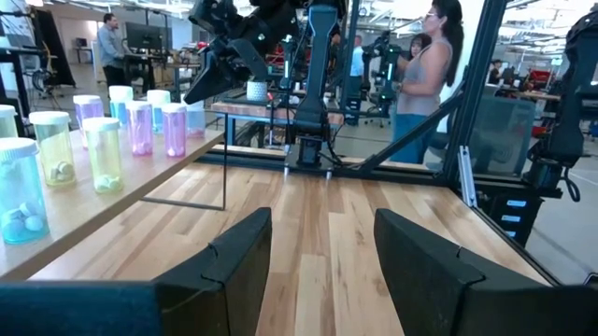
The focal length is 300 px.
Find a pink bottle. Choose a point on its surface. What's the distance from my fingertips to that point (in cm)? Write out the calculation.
Where the fingertips would meet: pixel (329, 223), depth ≈ 11.0 cm
Pink bottle: pixel (173, 110), depth ≈ 33.8 cm
Forward = object depth − fingertip depth = 33.8 − 11.0 = 22.8 cm
Right of the fingertips ≈ -15.3 cm
Down from the fingertips ≈ -8.6 cm
Straight-line distance = √(forward² + right² + down²) = √(22.8² + (-15.3)² + (-8.6)²) = 28.8 cm
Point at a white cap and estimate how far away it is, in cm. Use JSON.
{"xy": [52, 117], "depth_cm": 24.8}
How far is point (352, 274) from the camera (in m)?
0.407
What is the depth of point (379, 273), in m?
0.414
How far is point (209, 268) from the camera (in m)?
0.063
